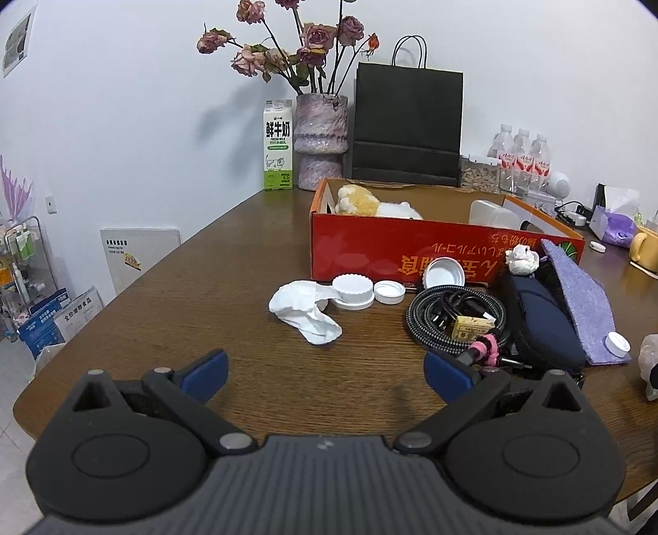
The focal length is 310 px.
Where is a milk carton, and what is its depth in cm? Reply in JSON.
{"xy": [279, 144], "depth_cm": 71.3}
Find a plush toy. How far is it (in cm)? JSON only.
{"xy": [362, 201], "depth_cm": 40.3}
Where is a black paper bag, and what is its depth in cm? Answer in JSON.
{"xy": [407, 123], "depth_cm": 63.9}
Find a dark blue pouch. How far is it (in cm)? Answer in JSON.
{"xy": [543, 321], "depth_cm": 18.8}
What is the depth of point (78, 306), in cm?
105.1
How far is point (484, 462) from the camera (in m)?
0.05
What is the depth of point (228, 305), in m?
0.28
